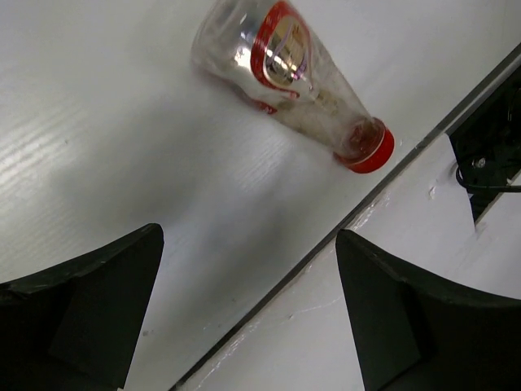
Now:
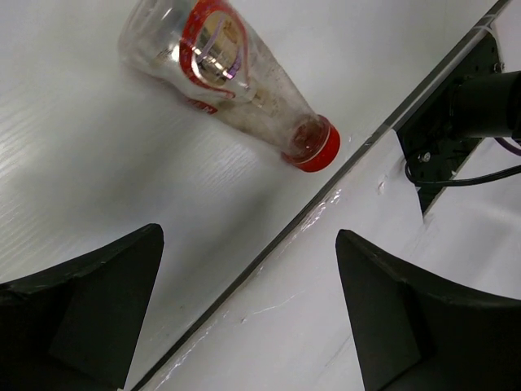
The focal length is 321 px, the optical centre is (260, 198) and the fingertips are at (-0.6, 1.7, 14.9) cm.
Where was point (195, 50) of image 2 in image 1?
[268, 52]
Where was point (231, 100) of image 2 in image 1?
[293, 100]
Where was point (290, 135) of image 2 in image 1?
[344, 136]
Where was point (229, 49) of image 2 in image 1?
[296, 51]
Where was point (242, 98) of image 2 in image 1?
[306, 98]
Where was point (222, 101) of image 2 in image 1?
[283, 102]
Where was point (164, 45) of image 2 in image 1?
[238, 48]
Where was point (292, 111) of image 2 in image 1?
[350, 112]
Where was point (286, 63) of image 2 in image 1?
[343, 67]
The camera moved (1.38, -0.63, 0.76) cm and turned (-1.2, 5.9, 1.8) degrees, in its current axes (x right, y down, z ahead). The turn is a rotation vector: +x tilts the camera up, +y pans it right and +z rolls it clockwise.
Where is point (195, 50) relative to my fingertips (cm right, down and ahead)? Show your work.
In image 1: (268, 52)
Lens distortion: small
Corrected for the turn = (268, 52) rotated by (1.2, -5.9, -1.8) degrees = (230, 44)
Disparity in x = 230 - 195 = 35 px
Pixels from centre = 230 - 260 = -30 px
Depth = (focal length × move right - pixels from centre × move ahead) / disparity = (321 × 1.38 - (-30) × 0.76) / 35 = (442.98 - (-22.8)) / 35 = 465.78 / 35 = 13.3 cm
Right of the camera = (x - centre x) × depth / focal length = (195 - 260) × 13.3 / 321 = -2.7 cm
Down from the camera = (y - centre y) × depth / focal length = (50 - 198) × 13.3 / 321 = -6.1 cm
From the fingertips = (right, down, depth) - fingertips = (-2.7, -6.1, 13.3) - (-0.6, 1.7, 14.9) = (-2.1, -7.8, -1.6) cm
Between the fingers? no
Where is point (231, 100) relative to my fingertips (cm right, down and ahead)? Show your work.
In image 1: (293, 100)
Lens distortion: small
Corrected for the turn = (293, 100) rotated by (1.2, -5.9, -1.8) degrees = (257, 93)
Disparity in x = 257 - 231 = 26 px
Pixels from centre = 257 - 260 = -3 px
Depth = (focal length × move right - pixels from centre × move ahead) / disparity = (321 × 1.38 - (-3) × 0.76) / 26 = (442.98 - (-2.28)) / 26 = 445.26 / 26 = 17.1 cm
Right of the camera = (x - centre x) × depth / focal length = (231 - 260) × 17.1 / 321 = -1.5 cm
Down from the camera = (y - centre y) × depth / focal length = (100 - 198) × 17.1 / 321 = -5.2 cm
From the fingertips = (right, down, depth) - fingertips = (-1.5, -5.2, 17.1) - (-0.6, 1.7, 14.9) = (-0.9, -6.9, 2.2) cm
Between the fingers? no
